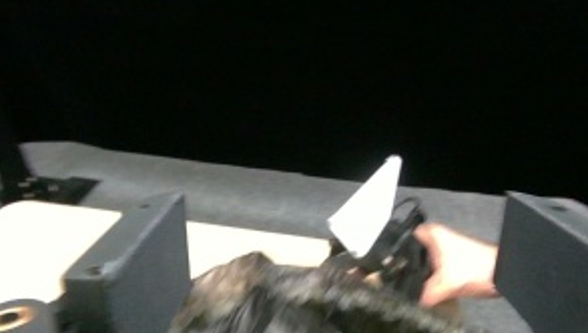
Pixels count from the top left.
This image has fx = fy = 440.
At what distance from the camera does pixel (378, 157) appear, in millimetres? 1407 mm
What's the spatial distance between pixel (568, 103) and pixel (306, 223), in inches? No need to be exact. 33 in
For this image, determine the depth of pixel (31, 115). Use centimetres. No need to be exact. 164 cm
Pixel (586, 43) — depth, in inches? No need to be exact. 42 in
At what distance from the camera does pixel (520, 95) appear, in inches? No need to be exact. 47 in
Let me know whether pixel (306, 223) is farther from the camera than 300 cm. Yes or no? no
